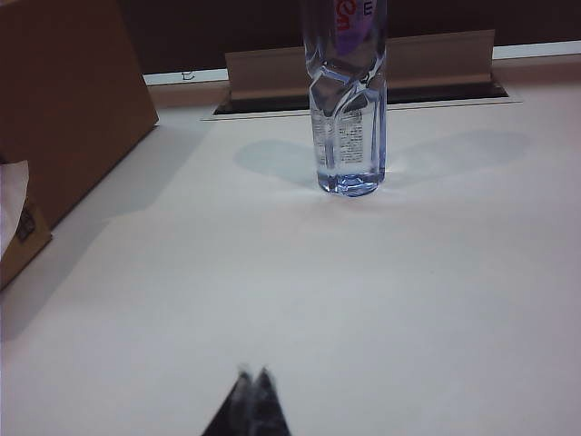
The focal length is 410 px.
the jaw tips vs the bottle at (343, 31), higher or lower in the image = lower
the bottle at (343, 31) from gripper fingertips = 10in
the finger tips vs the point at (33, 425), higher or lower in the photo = higher
